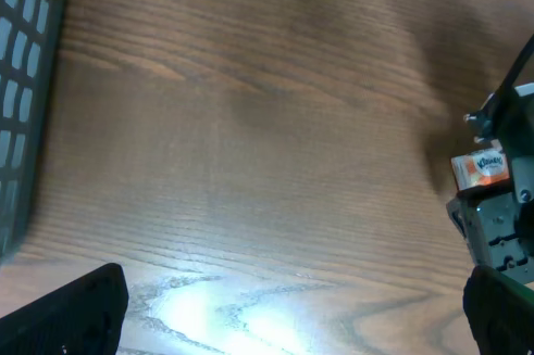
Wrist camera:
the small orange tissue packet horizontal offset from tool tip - 18.1cm right
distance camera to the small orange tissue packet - 34.5cm
